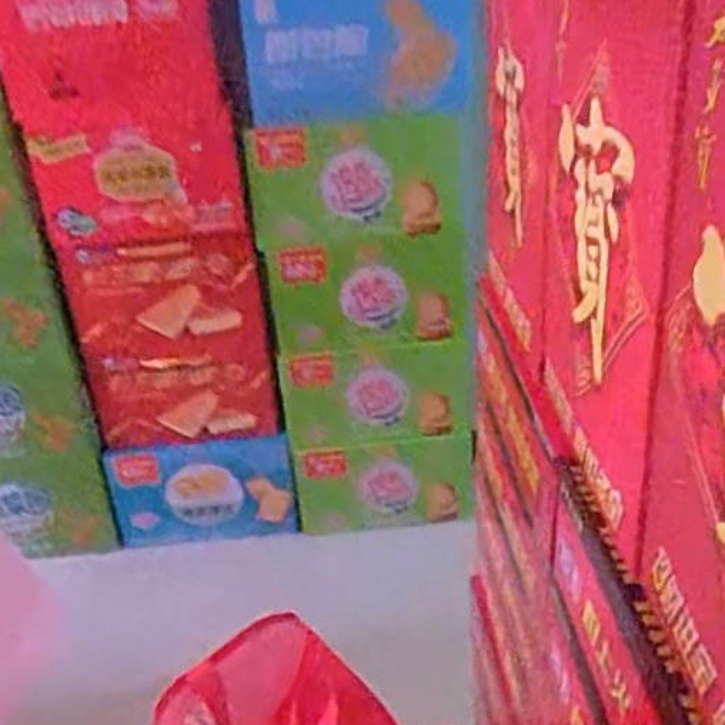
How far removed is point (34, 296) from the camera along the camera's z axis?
6.146ft

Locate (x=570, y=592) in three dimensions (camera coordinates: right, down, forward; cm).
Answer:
(17.2, 19.1, 74.4)

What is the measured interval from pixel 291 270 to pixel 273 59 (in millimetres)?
424

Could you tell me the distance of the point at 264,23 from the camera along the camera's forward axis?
65.99 inches

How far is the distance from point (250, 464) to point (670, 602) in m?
1.607

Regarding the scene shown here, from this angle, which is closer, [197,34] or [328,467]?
[197,34]

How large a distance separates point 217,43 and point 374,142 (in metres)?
0.357

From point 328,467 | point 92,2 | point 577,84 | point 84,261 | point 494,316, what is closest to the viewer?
point 577,84

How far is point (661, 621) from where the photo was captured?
0.554 m

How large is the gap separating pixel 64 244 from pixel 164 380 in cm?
37.1

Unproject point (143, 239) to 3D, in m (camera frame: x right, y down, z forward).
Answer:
(-0.451, -0.253, 1.875)

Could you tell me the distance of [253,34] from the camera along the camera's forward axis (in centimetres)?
170.7

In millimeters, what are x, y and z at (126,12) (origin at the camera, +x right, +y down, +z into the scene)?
(-428, -634, 1664)

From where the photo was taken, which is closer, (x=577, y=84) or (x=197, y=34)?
(x=577, y=84)

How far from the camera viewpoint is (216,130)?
1.790 meters

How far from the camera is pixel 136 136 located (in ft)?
5.824

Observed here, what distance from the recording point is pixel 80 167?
5.990ft

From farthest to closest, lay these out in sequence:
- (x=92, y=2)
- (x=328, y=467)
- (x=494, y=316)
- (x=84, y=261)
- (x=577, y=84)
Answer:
(x=328, y=467)
(x=84, y=261)
(x=92, y=2)
(x=494, y=316)
(x=577, y=84)

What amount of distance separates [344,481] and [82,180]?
86.6cm

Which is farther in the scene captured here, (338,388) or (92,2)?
(338,388)

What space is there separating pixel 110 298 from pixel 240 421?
1.288 ft

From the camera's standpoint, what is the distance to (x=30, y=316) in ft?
6.266

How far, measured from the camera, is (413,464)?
6.653ft
